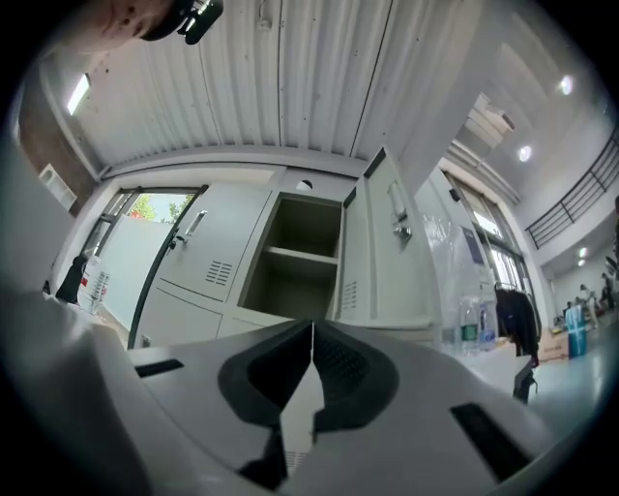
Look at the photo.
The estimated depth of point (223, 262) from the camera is 14.9 inches.
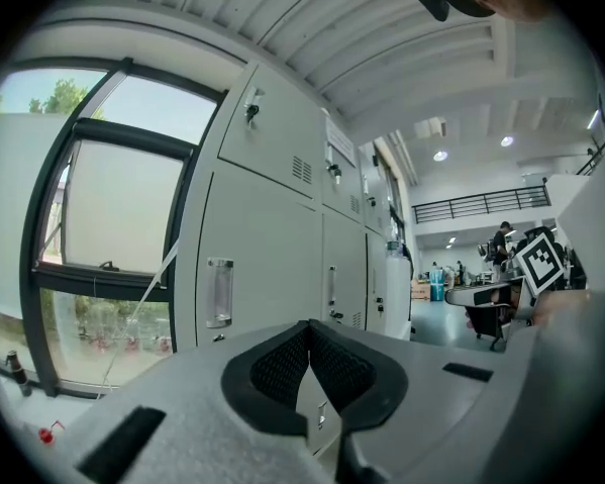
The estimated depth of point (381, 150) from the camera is 154.3 inches.
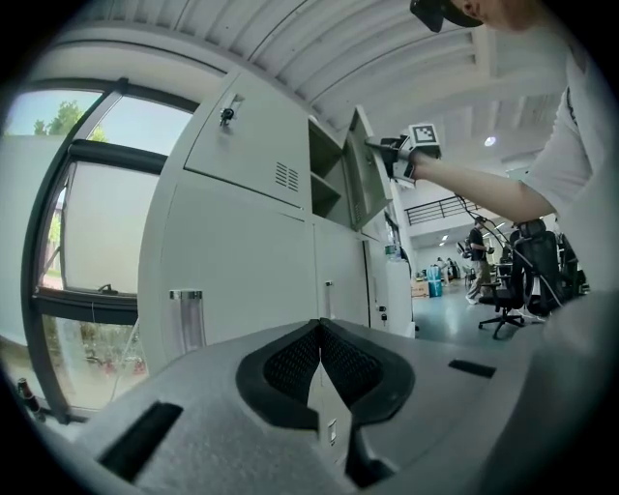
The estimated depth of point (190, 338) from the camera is 5.4 inches.
